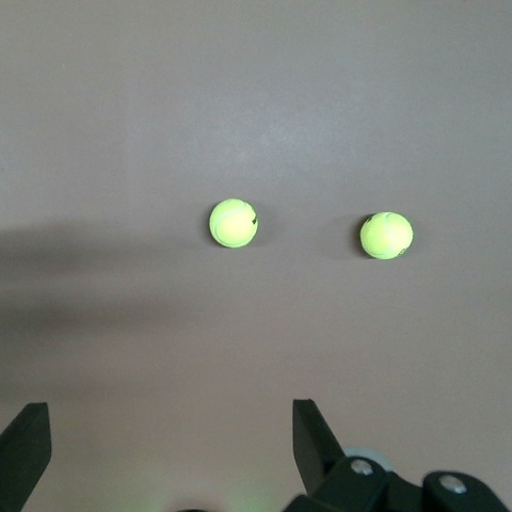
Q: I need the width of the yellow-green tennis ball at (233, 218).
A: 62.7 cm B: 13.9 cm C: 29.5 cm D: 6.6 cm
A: D
